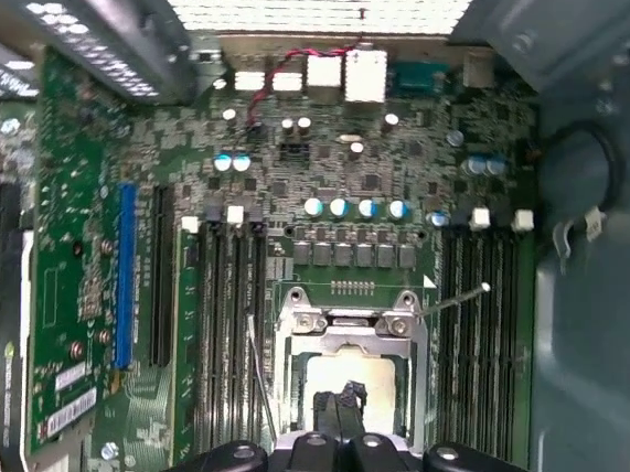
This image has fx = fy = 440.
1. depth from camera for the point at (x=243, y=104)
roughly 8.8 inches
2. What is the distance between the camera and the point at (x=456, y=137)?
roughly 8.7 inches
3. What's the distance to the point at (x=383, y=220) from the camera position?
roughly 8.7 inches
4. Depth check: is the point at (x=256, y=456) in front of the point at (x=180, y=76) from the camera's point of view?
yes
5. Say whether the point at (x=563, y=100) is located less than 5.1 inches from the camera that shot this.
no
